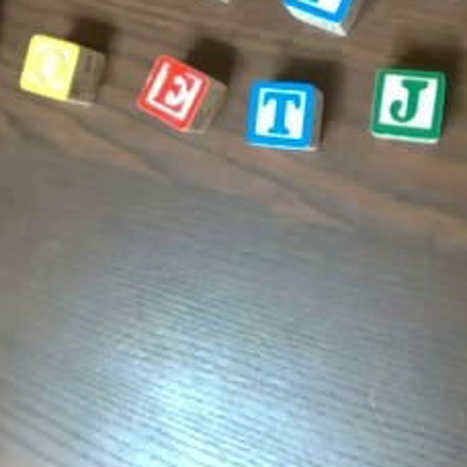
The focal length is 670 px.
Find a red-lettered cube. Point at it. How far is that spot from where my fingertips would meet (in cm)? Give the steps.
Where the fingertips would meet: pixel (219, 402), depth ≈ 9.5 cm
Red-lettered cube: pixel (183, 93), depth ≈ 32.7 cm
Ahead = object depth - fingertip depth = 32.7 - 9.5 = 23.2 cm
Right of the fingertips ≈ -1.8 cm
Down from the fingertips ≈ -6.7 cm
Straight-line distance = √(ahead² + right² + down²) = √(23.2² + (-1.8)² + (-6.7)²) = 24.2 cm
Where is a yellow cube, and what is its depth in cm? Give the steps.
Pixel: (60, 66)
Opposite edges: (24, 61), (100, 80)
Apparent size = √((100 - 24)² + (80 - 61)²) = 78 px
True size ≈ 4.1 cm
Distance = focal length × true size / apparent size = 670 × 4.1 / 78 = 35.2 cm
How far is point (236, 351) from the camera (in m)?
0.347
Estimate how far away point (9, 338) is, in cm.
38.8
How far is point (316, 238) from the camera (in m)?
0.336
